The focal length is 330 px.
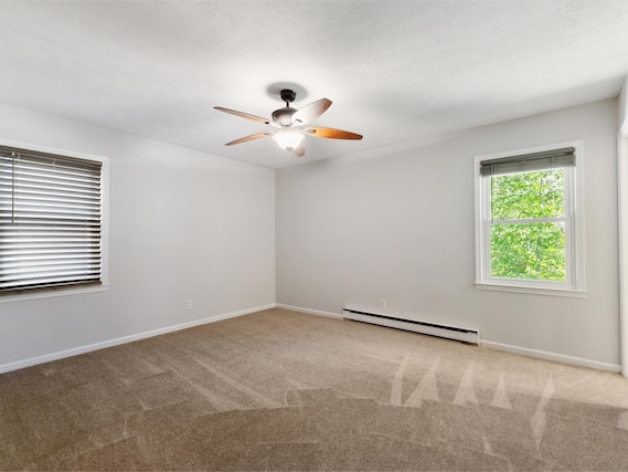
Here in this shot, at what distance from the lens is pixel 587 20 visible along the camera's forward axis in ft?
6.14

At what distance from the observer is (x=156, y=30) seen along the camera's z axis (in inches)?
79.9

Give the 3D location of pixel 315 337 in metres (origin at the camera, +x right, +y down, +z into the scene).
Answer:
(0.02, 1.25, 4.04)

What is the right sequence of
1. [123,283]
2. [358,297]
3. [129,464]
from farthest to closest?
[358,297]
[123,283]
[129,464]

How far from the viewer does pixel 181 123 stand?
3.61 m

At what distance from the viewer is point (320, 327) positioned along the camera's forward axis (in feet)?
14.7

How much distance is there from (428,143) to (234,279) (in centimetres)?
342

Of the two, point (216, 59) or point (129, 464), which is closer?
point (129, 464)

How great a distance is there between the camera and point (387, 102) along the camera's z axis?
3.04 m

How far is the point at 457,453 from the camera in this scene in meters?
1.84

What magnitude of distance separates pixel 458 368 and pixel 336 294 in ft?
7.45

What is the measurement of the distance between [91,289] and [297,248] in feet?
9.38

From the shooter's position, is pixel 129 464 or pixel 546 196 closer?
pixel 129 464

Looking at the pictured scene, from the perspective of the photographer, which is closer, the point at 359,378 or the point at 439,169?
the point at 359,378

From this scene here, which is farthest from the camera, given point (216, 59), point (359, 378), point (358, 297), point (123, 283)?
point (358, 297)

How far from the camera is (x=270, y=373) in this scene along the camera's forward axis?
118 inches

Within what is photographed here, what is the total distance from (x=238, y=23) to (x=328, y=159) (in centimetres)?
325

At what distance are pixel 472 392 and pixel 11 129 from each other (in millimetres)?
4676

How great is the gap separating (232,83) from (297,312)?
12.1ft

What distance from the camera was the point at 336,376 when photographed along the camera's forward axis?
9.54 feet

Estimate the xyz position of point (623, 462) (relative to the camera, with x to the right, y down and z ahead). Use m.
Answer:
(1.67, 1.22, 1.73)

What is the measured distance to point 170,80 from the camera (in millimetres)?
2642

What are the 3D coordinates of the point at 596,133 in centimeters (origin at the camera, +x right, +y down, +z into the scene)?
(262, -95, 297)
